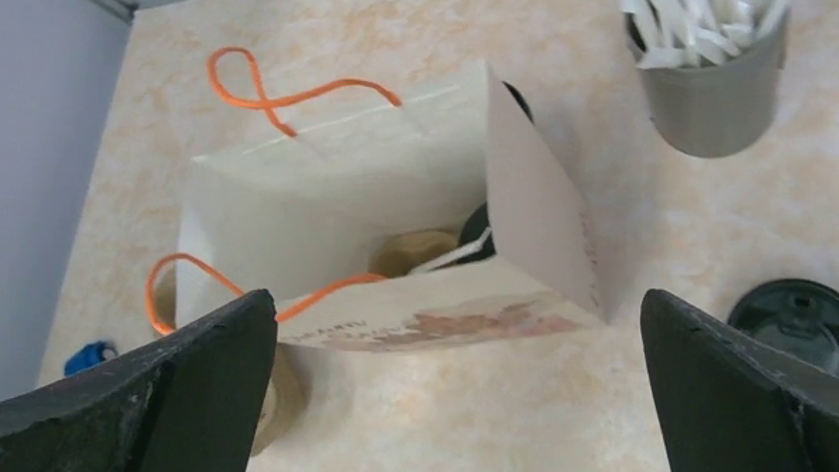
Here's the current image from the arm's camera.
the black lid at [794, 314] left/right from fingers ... Right 23 cm
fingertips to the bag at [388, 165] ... 30 cm
